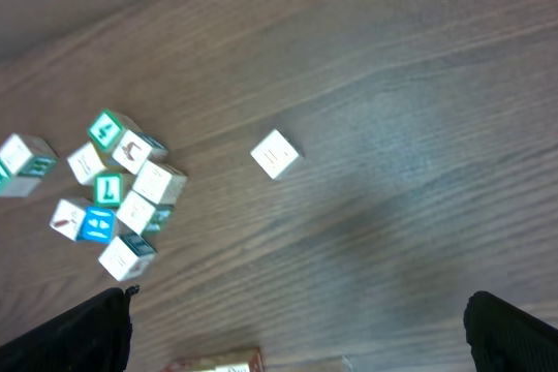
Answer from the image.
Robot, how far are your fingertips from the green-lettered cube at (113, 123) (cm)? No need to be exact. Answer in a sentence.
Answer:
The green-lettered cube at (113, 123) lies roughly 29 cm from the fingertips.
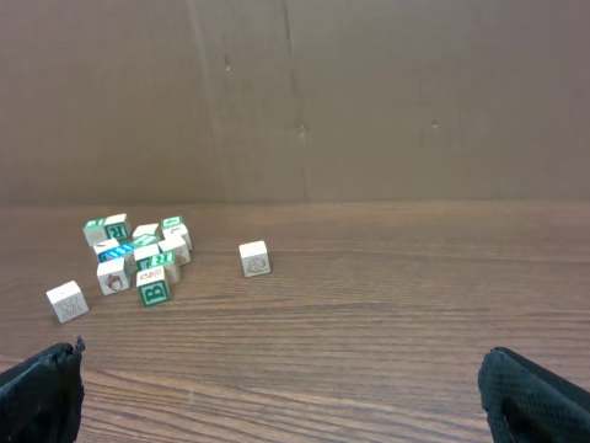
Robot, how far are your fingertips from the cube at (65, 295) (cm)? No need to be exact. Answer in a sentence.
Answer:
The cube at (65, 295) lies roughly 42 cm from the fingertips.
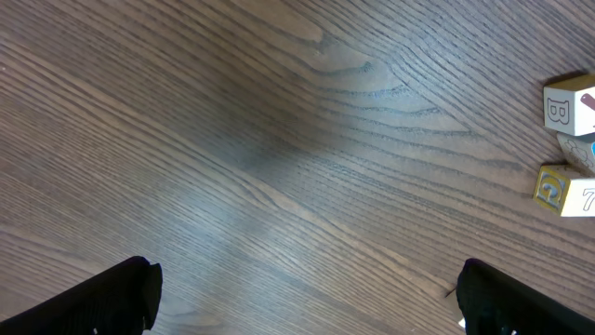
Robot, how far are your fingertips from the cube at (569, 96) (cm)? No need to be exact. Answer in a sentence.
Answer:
The cube at (569, 96) lies roughly 22 cm from the fingertips.
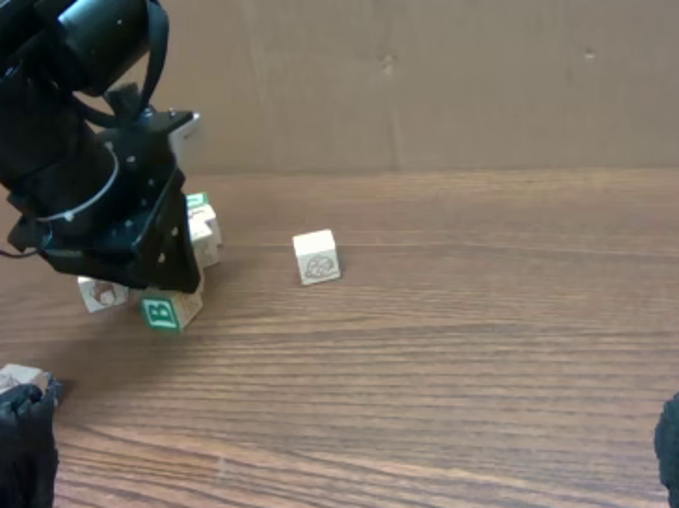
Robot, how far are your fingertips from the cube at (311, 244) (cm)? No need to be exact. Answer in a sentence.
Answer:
The cube at (311, 244) lies roughly 38 cm from the fingertips.
